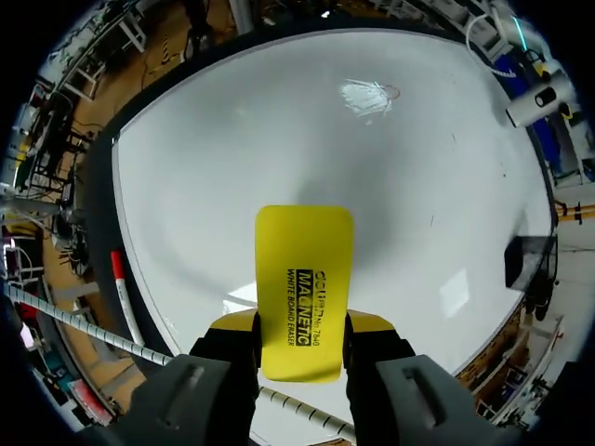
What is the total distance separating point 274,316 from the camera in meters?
0.10

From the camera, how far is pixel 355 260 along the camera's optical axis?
0.587 ft

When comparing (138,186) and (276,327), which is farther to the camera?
(138,186)

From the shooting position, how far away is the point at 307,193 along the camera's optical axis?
0.591 feet

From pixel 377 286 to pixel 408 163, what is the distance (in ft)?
0.45

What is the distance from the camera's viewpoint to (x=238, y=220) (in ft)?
0.58

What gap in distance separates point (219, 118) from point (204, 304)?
20.2 cm

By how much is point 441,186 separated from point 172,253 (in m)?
0.31

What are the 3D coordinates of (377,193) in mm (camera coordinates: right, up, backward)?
(74, 33, -182)

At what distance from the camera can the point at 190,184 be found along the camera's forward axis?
0.585 ft

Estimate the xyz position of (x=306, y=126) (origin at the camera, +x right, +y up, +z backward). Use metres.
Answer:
(0.004, 0.103, -0.182)

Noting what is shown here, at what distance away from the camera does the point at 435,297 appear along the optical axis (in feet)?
0.59

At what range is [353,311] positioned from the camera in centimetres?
10.8

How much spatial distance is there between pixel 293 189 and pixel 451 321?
256 millimetres

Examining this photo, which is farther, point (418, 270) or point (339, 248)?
point (418, 270)

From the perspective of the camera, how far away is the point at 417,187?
0.600ft

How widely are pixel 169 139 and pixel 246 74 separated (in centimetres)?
12.5

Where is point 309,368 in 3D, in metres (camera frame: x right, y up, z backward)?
(0.004, -0.083, -0.094)

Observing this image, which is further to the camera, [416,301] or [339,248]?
[416,301]

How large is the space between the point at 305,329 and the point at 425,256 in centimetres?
15.8

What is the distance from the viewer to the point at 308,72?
0.607 feet
